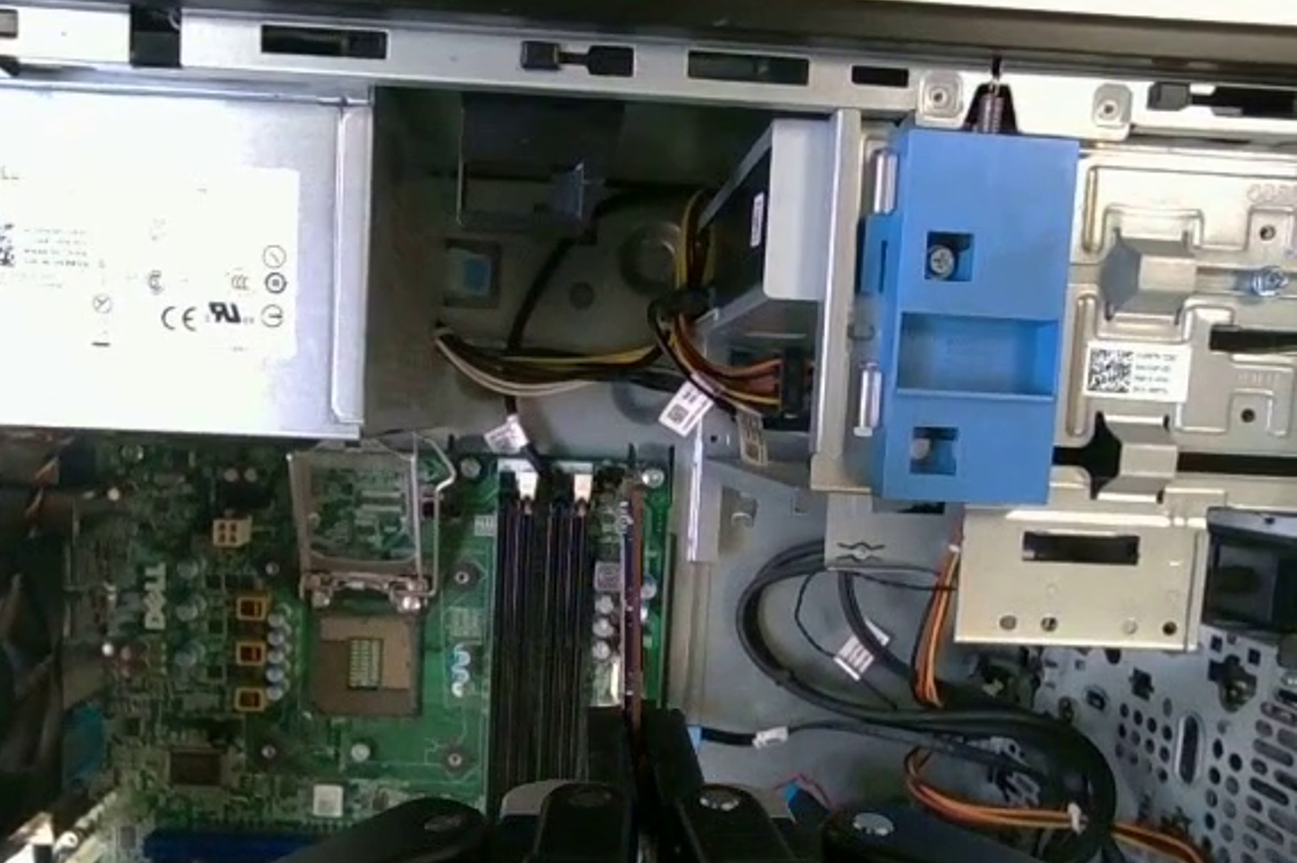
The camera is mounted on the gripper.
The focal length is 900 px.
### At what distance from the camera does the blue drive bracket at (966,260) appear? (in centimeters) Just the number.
20.0

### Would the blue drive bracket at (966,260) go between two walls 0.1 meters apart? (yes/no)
Yes

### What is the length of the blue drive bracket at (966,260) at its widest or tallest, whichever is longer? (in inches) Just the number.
3.2

